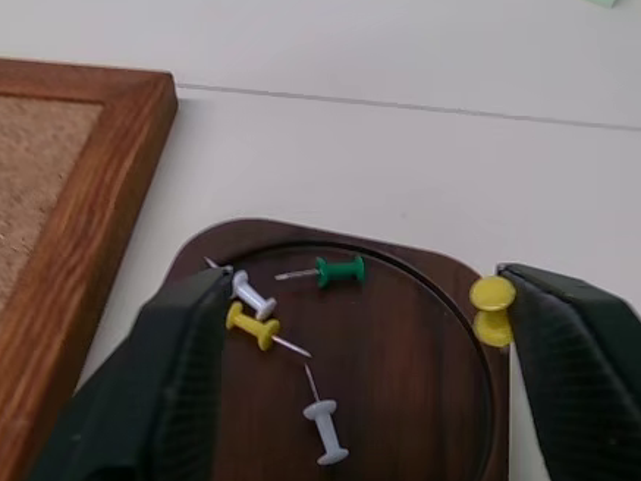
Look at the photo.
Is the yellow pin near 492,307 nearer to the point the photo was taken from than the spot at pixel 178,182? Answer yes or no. Yes.
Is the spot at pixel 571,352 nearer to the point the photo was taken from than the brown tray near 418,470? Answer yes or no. Yes.
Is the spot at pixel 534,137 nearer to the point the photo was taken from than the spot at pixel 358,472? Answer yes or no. No.
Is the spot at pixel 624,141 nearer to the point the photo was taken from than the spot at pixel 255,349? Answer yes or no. No.
